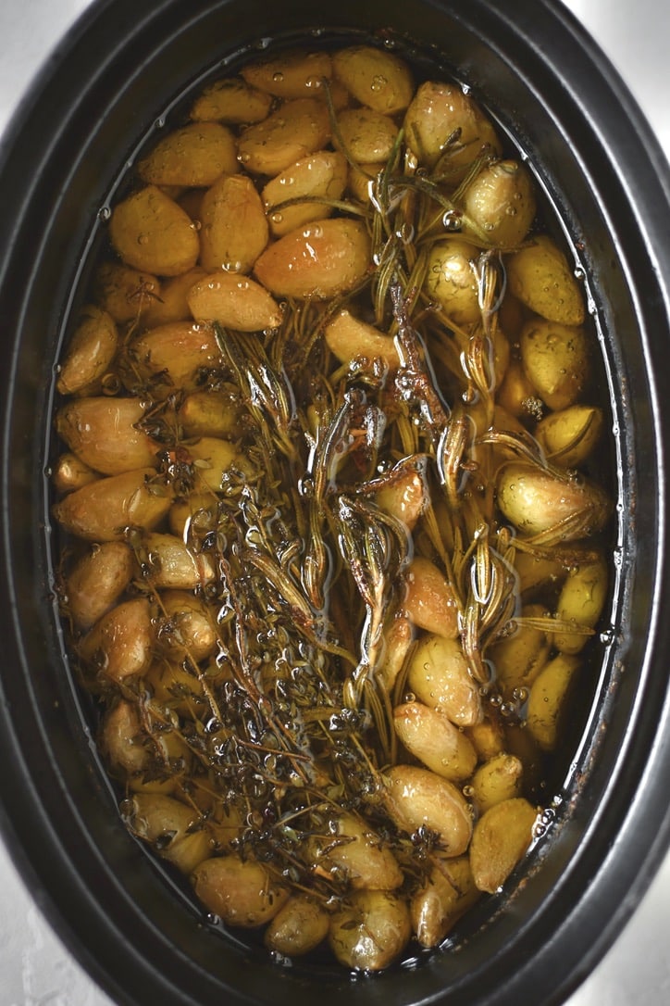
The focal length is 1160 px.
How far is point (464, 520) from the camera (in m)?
0.292
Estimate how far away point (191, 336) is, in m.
0.288
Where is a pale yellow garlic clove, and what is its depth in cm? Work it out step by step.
Pixel: (114, 505)
Edges: (56, 519), (168, 492)
Span in pixels = sqrt((168 - 56)**2 + (519 - 492)**2) = 115 px
Real span ~ 2.9 cm
Depth = focal length * real span / span in pixels = 1160 * 2.9 / 115 = 29.3 cm
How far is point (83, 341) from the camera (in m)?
0.292
